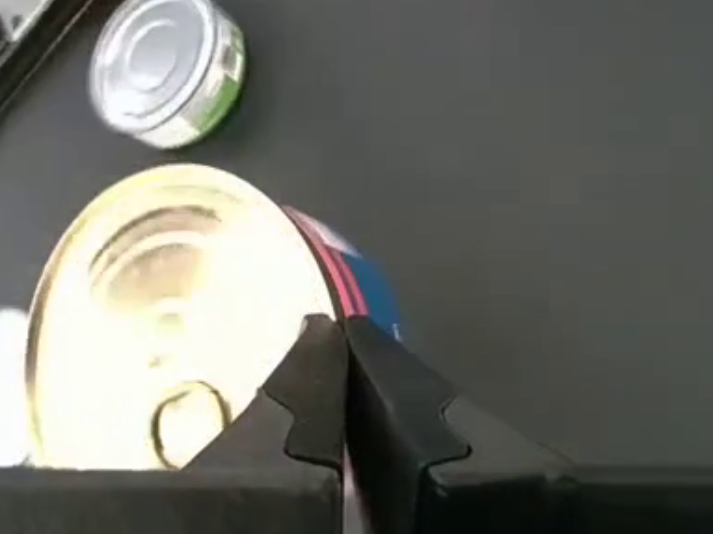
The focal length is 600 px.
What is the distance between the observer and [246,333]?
0.128m

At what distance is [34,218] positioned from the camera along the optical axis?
36.1 cm

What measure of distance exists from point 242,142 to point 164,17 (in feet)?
0.264

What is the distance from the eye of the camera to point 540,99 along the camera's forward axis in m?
0.250

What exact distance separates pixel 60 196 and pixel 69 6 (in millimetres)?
130

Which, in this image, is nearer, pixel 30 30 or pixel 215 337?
pixel 215 337

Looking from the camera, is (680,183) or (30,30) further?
(30,30)

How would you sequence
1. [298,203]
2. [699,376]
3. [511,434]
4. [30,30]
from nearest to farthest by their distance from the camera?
[511,434], [699,376], [298,203], [30,30]

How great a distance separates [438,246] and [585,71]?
3.49 inches

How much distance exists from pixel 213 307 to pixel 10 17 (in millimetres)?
361

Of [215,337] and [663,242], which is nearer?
[215,337]

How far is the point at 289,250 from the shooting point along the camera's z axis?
0.413 feet

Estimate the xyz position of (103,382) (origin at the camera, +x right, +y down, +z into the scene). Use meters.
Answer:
(-0.061, 0.028, 0.140)

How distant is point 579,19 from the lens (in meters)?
0.249

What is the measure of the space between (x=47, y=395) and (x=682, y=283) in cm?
20.4

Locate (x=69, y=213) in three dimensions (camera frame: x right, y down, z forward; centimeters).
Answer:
(-17.5, -3.3, 34.9)

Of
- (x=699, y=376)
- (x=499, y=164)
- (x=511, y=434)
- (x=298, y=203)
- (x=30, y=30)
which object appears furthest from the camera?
(x=30, y=30)

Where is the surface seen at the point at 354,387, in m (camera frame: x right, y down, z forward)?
(-0.001, 0.017, 0.088)

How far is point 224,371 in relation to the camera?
0.424ft

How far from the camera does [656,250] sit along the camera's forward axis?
22.5cm

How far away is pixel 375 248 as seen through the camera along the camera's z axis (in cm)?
26.7

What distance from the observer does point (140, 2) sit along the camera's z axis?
314 mm

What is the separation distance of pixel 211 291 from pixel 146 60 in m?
0.221
